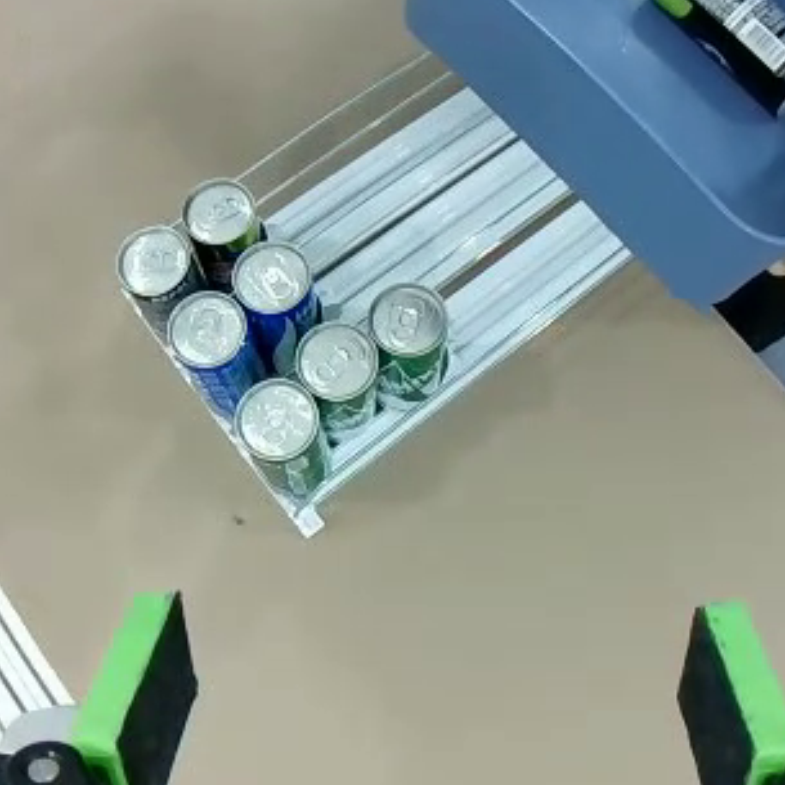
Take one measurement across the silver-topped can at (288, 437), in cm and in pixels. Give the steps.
Real size ≈ 4.7 cm
Edge pixels: (251, 456), (320, 422)
Size in the image = √((320 - 251)² + (456 - 422)²) = 77 px
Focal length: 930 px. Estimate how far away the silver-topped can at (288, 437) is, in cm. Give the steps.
Distance = focal length × real size / size in the image = 930 × 4.7 / 77 = 56.8 cm
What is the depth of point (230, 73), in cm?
80.7
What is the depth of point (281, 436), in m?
0.56
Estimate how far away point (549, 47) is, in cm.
42.9
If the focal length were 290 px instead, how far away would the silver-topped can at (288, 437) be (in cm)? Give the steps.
Distance = focal length × real size / size in the image = 290 × 4.7 / 77 = 17.7 cm
